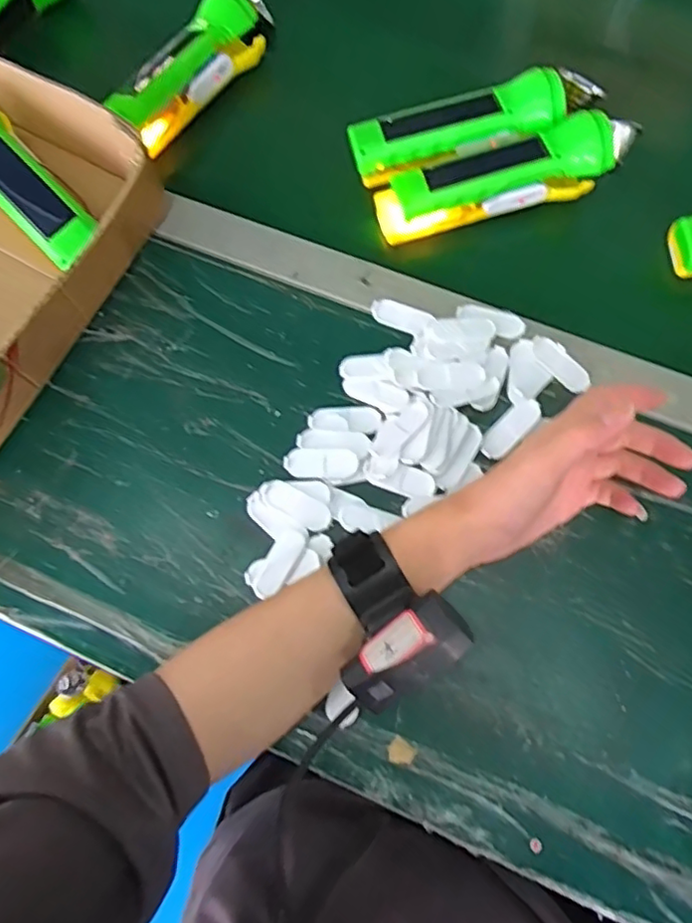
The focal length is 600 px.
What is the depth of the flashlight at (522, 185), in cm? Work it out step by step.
Edges: (377, 222), (640, 129)
True size ≈ 21.4 cm
Size in pixels = √((640 − 377)² + (222 − 129)²) = 279 px
Depth = focal length × true size / size in pixels = 600 × 21.4 / 279 = 46.0 cm
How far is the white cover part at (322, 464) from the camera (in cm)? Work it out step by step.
Edges: (283, 465), (361, 467)
True size ≈ 5.4 cm
Size in pixels = √((361 − 283)² + (467 − 465)²) = 78 px
Depth = focal length × true size / size in pixels = 600 × 5.4 / 78 = 41.5 cm
